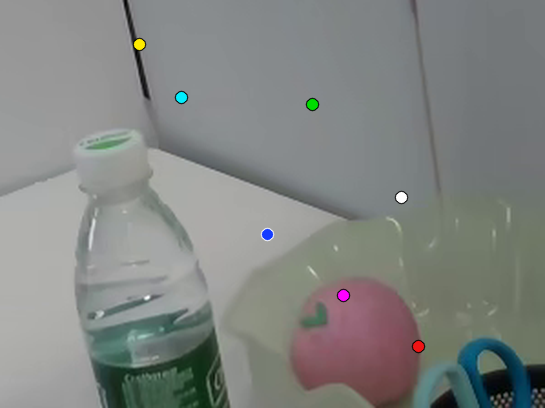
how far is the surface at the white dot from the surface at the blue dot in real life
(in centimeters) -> Around 10.7 centimetres.
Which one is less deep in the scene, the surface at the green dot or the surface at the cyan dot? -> The surface at the green dot.
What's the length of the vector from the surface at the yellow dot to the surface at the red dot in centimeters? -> Around 50.5 centimetres.
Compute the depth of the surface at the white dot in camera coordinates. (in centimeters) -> Around 74.5 centimetres.
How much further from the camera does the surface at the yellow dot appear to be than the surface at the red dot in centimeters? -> Around 41.4 centimetres.
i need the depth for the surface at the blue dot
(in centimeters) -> Around 79.7 centimetres.
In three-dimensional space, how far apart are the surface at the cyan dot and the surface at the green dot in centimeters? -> Around 19.8 centimetres.
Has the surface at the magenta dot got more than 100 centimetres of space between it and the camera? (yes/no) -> No.
